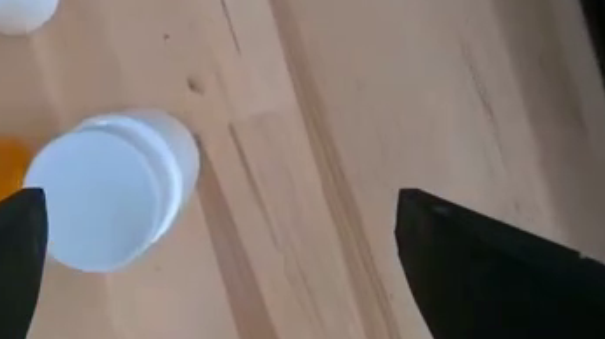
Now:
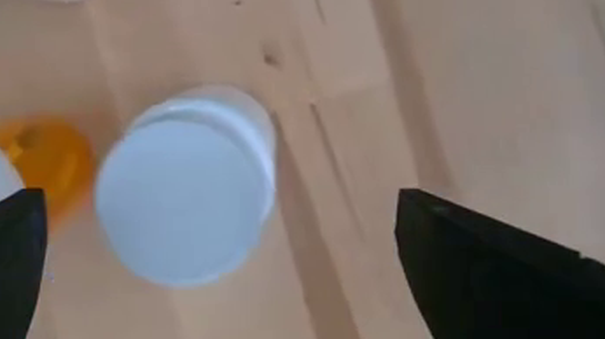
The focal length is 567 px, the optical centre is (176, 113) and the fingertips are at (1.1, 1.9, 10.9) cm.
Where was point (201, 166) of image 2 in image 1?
[112, 170]
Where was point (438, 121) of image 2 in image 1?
[337, 138]
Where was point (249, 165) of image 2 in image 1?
[152, 170]
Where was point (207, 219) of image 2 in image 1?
[117, 215]
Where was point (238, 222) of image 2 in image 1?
[143, 218]
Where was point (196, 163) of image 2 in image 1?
[108, 167]
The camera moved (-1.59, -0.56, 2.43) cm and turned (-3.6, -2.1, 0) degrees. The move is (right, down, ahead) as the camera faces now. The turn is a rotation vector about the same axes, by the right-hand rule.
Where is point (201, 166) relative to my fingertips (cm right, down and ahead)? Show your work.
Same point in image 1: (112, 170)
Lens distortion: small
Without the rotation = (112, 170) rotated by (3.6, 2.1, 0) degrees = (133, 134)
Shift in x = 133 - 201 = -68 px
Pixels from centre = 133 - 176 = -43 px
Depth = (focal length × move right - pixels from centre × move ahead) / shift = (567 × (-1.59) - (-43) × 2.43) / (-68) = (-901.53 - (-104.49)) / (-68) = -797.04 / (-68) = 11.7 cm
Right of the camera = (x - centre x) × depth / focal length = (201 - 176) × 11.7 / 567 = 0.5 cm
Down from the camera = (y - centre y) × depth / focal length = (166 - 113) × 11.7 / 567 = 1.1 cm
From the fingertips = (right, down, depth) - fingertips = (0.5, 1.1, 11.7) - (1.1, 1.9, 10.9) = (-0.6, -0.8, 0.8) cm
If I closed now, would that point be between the fingertips? maybe
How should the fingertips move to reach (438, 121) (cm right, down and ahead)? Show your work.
Same point in image 1: (337, 138)
Lens distortion: small
Without the rotation = (337, 138) rotated by (3.6, 2.1, 0) degrees = (360, 102)
Shift in x = 360 - 438 = -78 px
Pixels from centre = 360 - 176 = 184 px
Depth = (focal length × move right - pixels from centre × move ahead) / shift = (567 × (-1.59) - 184 × 2.43) / (-78) = (-901.53 - 447.12) / (-78) = -1348.65 / (-78) = 17.3 cm
Right of the camera = (x - centre x) × depth / focal length = (438 - 176) × 17.3 / 567 = 8.0 cm
Down from the camera = (y - centre y) × depth / focal length = (121 - 113) × 17.3 / 567 = 0.2 cm
From the fingertips = (right, down, depth) - fingertips = (8.0, 0.2, 17.3) - (1.1, 1.9, 10.9) = (6.9, -1.7, 6.4) cm
If I closed now, would that point be between the fingertips? no
